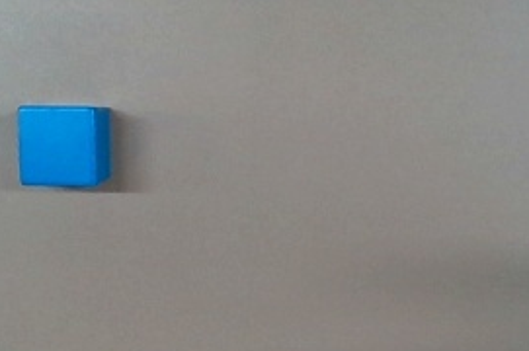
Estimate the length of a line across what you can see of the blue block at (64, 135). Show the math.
Actual size ≈ 5.0 cm
Edges: (64, 106), (64, 186)
Size in pixels = 186 - 106 = 80 px
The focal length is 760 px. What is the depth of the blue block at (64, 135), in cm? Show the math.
Depth = focal length * actual size / size in pixels = 760 * 5.0 / 80 = 47.5 cm
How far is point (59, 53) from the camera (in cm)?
51.0
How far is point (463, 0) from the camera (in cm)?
50.2
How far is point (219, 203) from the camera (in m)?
0.53
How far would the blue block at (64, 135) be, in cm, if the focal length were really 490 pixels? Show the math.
Depth = focal length * actual size / size in pixels = 490 * 5.0 / 80 = 30.6 cm
